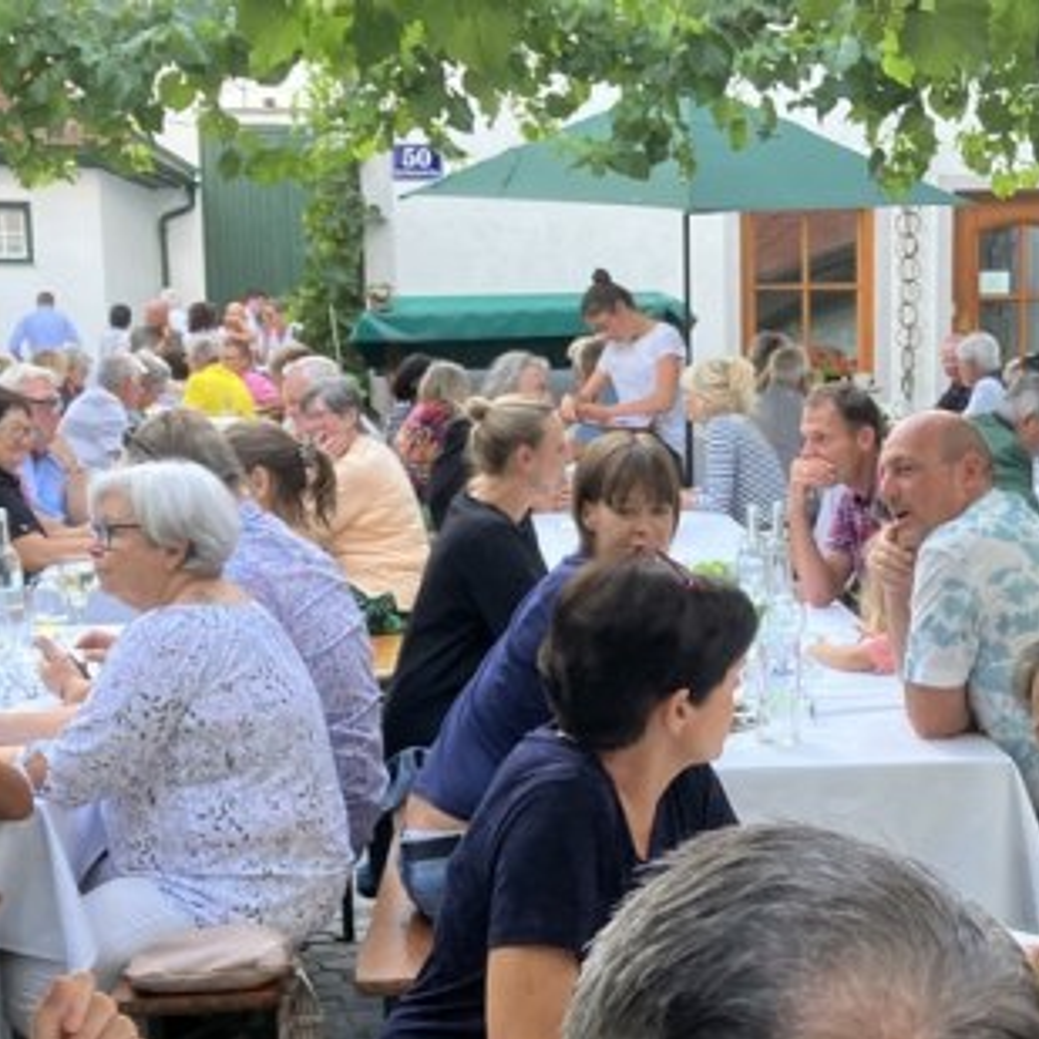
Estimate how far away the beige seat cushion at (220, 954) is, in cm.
419.1
